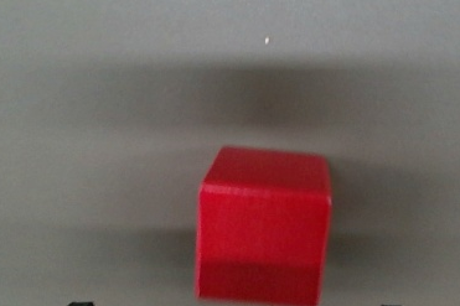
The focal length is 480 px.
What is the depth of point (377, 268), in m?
0.233
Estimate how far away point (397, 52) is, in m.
0.206
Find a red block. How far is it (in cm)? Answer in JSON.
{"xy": [263, 200], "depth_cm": 18.0}
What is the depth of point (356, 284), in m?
0.235
